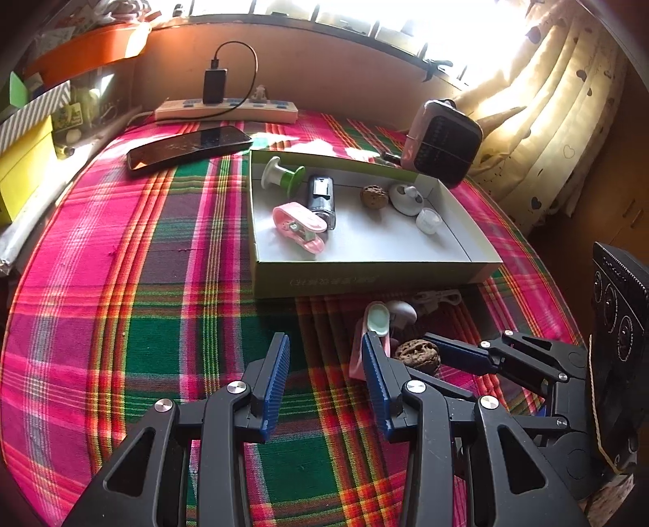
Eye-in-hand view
checking depth order, the small heater located at (442, 142) or the box located at (365, 280) nearer the camera? Reply in plain English.
Answer:
Between the box located at (365, 280) and the small heater located at (442, 142), the nearer to the camera turns out to be the box.
How far is it from the small heater located at (442, 142) over to the point at (222, 390)? Round it. Reply in plain English.
Answer:
Straight-line distance, the small heater located at (442, 142) to the point at (222, 390): 39 cm.
How much distance lies between the black phone located at (189, 148) and the white power strip located at (227, 112), point to point? Round it. Reply in plain English.
Answer:
Measured in 3D, the distance from the black phone located at (189, 148) to the white power strip located at (227, 112) is 15 cm.
Assess if the point at (440, 173) is at a larger distance from the camera than the black phone located at (189, 148).
Answer:
yes
between the white power strip located at (227, 112) and the point at (511, 160) which is further from camera
Reply in plain English.
Answer:
Out of the white power strip located at (227, 112) and the point at (511, 160), the one further from the camera is the point at (511, 160).
What is the distance between the camera and the point at (222, 390)? Round it. Reply in plain English.
Answer:
The z-distance from the camera to the point at (222, 390) is 7 cm.
